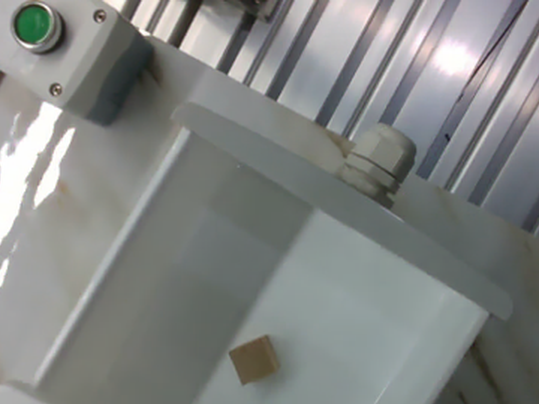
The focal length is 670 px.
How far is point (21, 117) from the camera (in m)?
0.491
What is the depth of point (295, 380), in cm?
36.9
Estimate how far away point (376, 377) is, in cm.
36.4
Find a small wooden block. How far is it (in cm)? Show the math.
Position in the image: (255, 356)
Endpoints: (236, 367), (275, 352)
Size in the image = √((275 - 236)² + (367 - 352)²) = 42 px
Real size ≈ 2.2 cm
Distance = focal length × real size / size in the image = 670 × 2.2 / 42 = 35.1 cm
